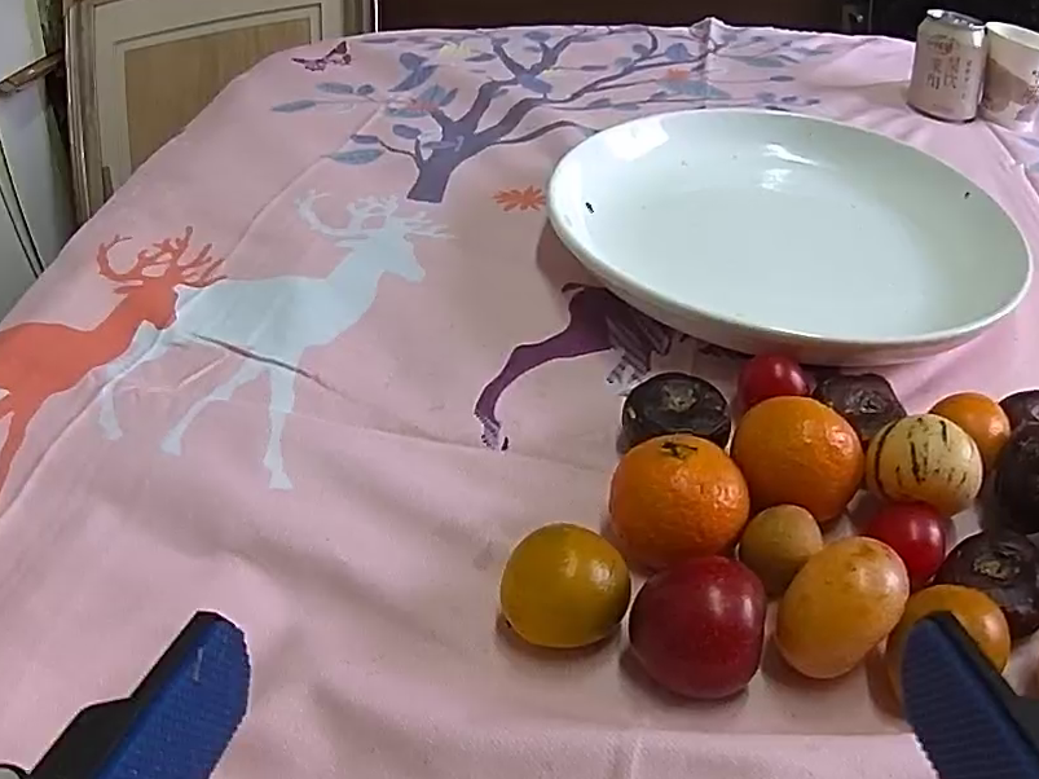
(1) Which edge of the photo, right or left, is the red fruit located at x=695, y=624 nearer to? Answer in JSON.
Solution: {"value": "right"}
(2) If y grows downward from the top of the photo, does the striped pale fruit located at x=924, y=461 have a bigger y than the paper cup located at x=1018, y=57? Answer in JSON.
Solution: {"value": "yes"}
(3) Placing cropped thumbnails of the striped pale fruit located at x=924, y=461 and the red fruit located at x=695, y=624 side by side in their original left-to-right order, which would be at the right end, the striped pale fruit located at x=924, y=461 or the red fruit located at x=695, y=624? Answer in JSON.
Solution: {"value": "the striped pale fruit"}
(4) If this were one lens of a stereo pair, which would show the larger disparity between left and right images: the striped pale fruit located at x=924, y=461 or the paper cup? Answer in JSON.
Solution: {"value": "the striped pale fruit"}
